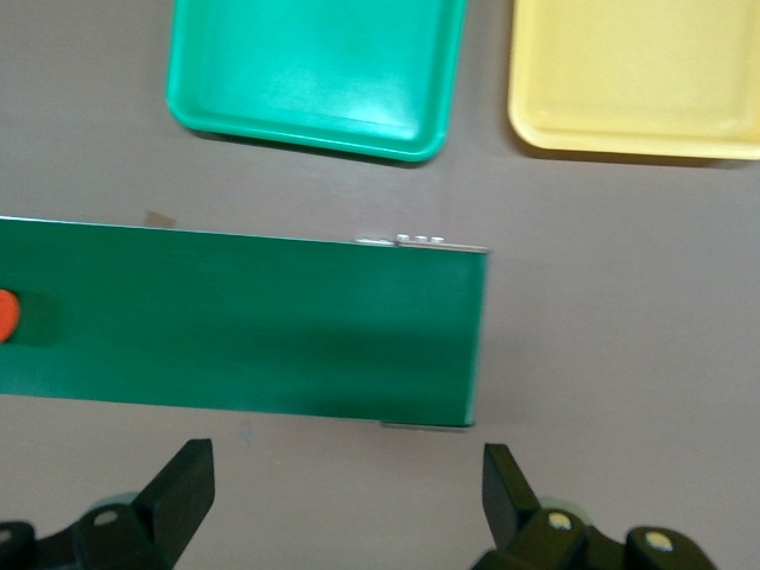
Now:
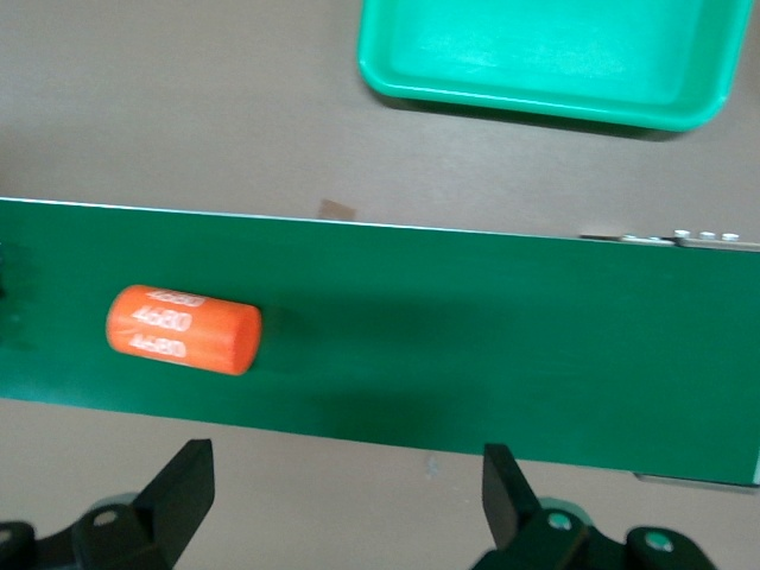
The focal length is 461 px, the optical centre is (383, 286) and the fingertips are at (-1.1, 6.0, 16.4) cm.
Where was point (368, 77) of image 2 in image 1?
[176, 115]
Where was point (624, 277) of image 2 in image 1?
[359, 269]
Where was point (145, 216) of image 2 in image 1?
out of view
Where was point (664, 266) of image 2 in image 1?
[388, 261]
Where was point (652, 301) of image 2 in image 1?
[382, 287]
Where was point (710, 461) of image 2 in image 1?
[433, 408]
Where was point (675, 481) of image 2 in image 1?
[409, 426]
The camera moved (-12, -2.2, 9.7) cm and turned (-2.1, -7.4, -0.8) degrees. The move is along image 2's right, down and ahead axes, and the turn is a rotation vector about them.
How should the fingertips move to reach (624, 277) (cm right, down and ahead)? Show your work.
Same point in image 1: (359, 269)
Lens distortion: small
With the camera's turn undone = (359, 269) rotated by (2.1, 7.4, 0.8) degrees = (419, 252)
Parallax in x = 419 - 624 = -205 px
Pixels from centre = 419 - 383 = 36 px
Depth = (focal length · move right - pixels from centre · move ahead) / parallax = (461 · (-12) - 36 · 9.7) / (-205) = (-5532 - 349.2) / (-205) = -5881.2 / (-205) = 28.7 cm
Right of the camera = (x - centre x) · depth / focal length = (624 - 383) · 28.7 / 461 = 15.0 cm
Down from the camera = (y - centre y) · depth / focal length = (277 - 286) · 28.7 / 461 = -0.6 cm
From the fingertips = (right, down, depth) - fingertips = (15.0, -0.6, 28.7) - (-1.1, 6.0, 16.4) = (16.1, -6.6, 12.3) cm
Would the fingertips close on that exact spot? no
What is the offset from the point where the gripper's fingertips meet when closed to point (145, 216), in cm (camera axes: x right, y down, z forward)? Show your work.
Same point in image 1: out of view, so can't triangulate
Depth by eye ≈ 31.0 cm
Right of the camera = (x - centre x) · depth / focal length = (145 - 383) · 31.0 / 461 = -16.0 cm
Down from the camera = (y - centre y) · depth / focal length = (216 - 286) · 31.0 / 461 = -4.7 cm
From the fingertips = (right, down, depth) - fingertips = (-16.0, -4.7, 31.0) - (-1.1, 6.0, 16.4) = (-14.9, -10.7, 14.6) cm
Would the fingertips close on that exact spot? no
